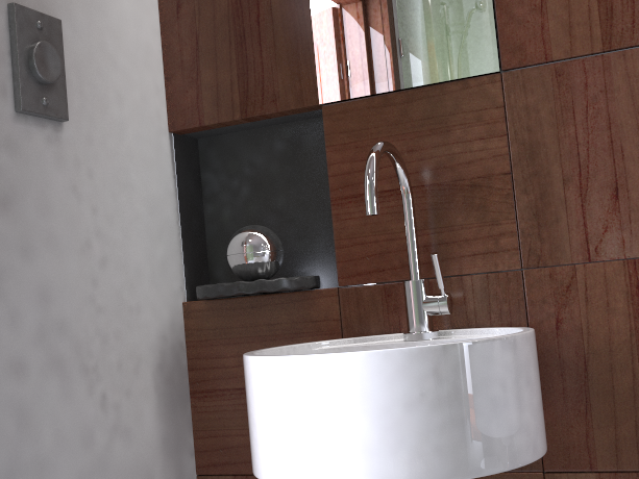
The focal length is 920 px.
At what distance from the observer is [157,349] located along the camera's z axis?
63.8 inches

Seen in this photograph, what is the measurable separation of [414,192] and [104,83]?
554 millimetres

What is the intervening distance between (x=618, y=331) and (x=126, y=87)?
36.1 inches

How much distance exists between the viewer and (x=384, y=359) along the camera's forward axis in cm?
112

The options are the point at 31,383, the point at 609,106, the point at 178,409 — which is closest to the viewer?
the point at 31,383

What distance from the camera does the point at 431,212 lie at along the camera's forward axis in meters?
1.52

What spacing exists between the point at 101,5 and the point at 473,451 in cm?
98

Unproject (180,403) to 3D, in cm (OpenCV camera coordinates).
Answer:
(-25, 30, 167)

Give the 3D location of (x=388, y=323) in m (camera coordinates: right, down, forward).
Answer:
(0.12, 0.14, 1.55)

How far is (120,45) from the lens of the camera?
5.31ft

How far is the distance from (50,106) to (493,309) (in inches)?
29.9

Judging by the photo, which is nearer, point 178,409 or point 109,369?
point 109,369

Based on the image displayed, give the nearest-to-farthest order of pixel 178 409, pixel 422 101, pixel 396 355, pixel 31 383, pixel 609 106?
pixel 396 355
pixel 31 383
pixel 609 106
pixel 422 101
pixel 178 409

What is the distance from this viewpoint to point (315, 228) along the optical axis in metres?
1.73

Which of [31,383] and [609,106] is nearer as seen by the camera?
[31,383]

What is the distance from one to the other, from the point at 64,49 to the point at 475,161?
684mm

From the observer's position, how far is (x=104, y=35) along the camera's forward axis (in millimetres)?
1578

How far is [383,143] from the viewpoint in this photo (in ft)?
4.54

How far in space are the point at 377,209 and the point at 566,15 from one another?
45 centimetres

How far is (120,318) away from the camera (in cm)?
153

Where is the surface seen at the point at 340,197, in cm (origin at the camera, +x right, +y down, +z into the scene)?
(4, -7, 159)

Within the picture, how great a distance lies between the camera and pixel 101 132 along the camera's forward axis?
154cm

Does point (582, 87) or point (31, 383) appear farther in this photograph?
point (582, 87)
